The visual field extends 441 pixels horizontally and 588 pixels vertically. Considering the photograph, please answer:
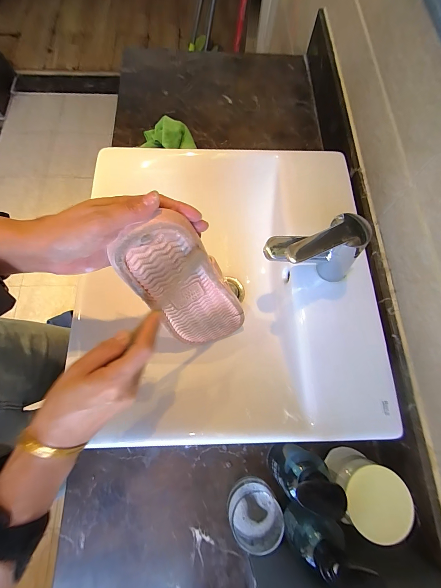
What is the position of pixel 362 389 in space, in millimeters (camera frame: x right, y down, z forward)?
(186, 125, 361)

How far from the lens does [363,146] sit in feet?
1.69

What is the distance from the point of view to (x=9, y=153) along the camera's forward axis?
57.73 inches

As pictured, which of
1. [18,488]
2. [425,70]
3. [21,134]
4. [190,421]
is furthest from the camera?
[21,134]

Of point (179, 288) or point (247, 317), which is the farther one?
point (247, 317)

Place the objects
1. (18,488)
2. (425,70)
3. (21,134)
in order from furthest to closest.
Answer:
(21,134)
(425,70)
(18,488)

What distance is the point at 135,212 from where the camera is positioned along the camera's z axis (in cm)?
22.6

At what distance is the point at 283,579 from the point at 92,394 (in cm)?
34.7

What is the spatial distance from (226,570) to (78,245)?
492 mm

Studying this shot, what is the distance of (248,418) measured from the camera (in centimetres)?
35.5

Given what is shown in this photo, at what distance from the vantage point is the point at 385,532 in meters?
0.34

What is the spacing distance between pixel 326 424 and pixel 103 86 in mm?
2010

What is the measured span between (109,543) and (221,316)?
1.233ft

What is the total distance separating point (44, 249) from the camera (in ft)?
0.71

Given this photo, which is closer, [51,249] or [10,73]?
[51,249]

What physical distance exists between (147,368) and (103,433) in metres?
0.10

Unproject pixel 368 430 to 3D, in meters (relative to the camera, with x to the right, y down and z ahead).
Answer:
(0.183, 0.169, 0.340)

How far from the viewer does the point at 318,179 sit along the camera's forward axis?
497mm

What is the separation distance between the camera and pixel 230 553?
1.335ft

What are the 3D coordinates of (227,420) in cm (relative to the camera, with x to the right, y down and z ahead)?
(0.9, 16.2, 35.4)

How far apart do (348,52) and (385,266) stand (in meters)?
0.46

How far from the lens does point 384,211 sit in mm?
465

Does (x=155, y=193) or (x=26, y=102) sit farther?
(x=26, y=102)
